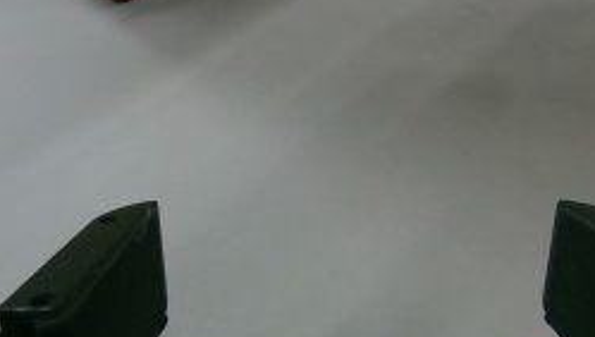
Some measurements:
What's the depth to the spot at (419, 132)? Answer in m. 0.207
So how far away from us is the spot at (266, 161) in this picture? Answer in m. 0.201
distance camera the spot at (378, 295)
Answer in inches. 6.3
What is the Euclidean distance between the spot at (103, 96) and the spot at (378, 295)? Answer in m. 0.150
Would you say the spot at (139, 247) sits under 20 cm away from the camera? Yes.
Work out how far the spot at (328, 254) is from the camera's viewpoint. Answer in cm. 17.1
